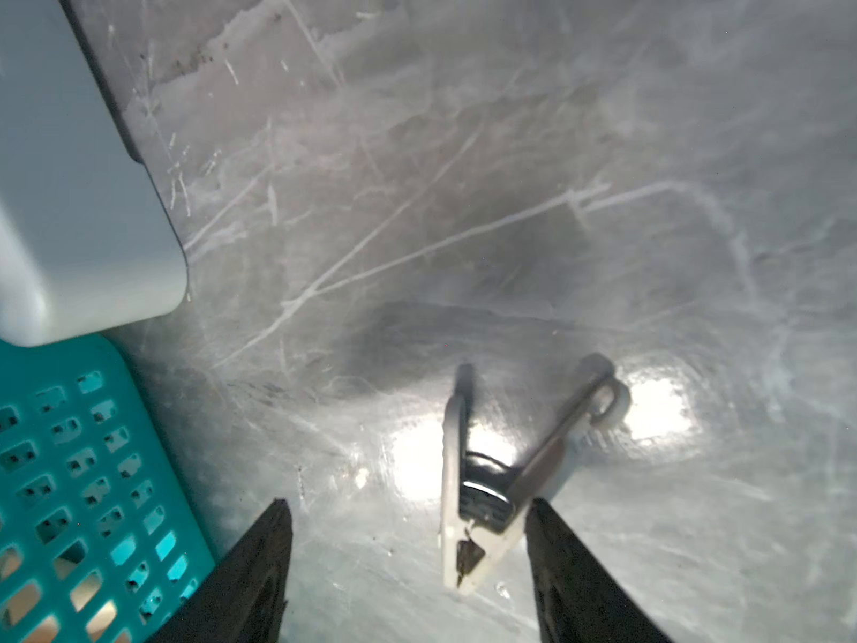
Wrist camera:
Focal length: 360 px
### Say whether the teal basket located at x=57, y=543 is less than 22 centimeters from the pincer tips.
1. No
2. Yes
2

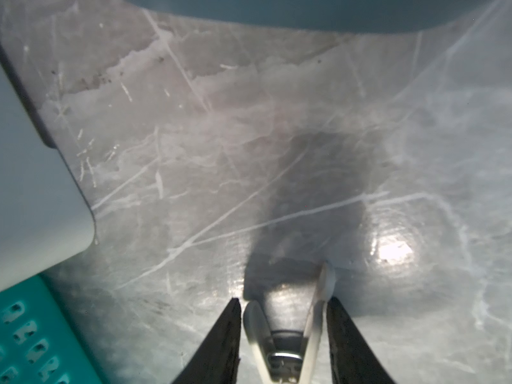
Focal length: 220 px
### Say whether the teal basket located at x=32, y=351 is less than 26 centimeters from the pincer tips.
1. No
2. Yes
2

